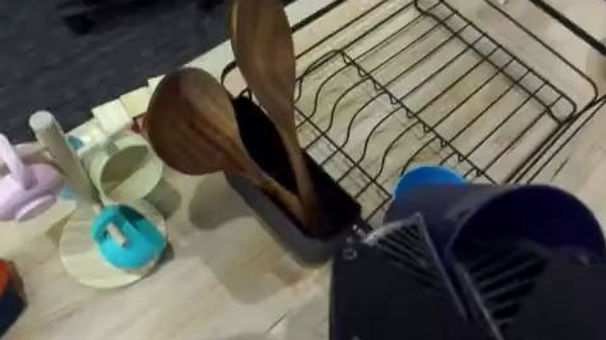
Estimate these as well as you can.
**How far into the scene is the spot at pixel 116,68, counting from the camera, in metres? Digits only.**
1.645

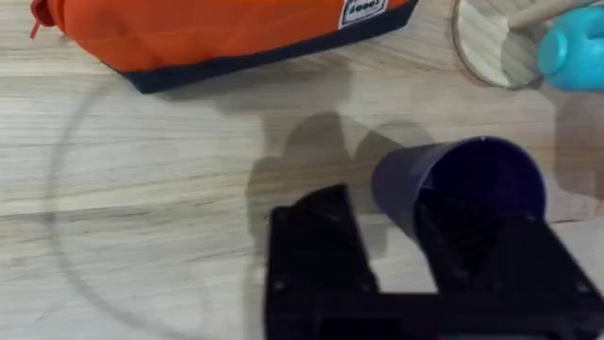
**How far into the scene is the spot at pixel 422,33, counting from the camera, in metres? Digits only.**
0.278

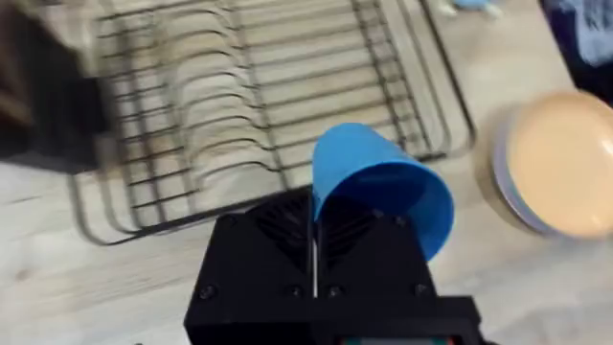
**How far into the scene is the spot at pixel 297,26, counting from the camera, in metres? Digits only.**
0.477

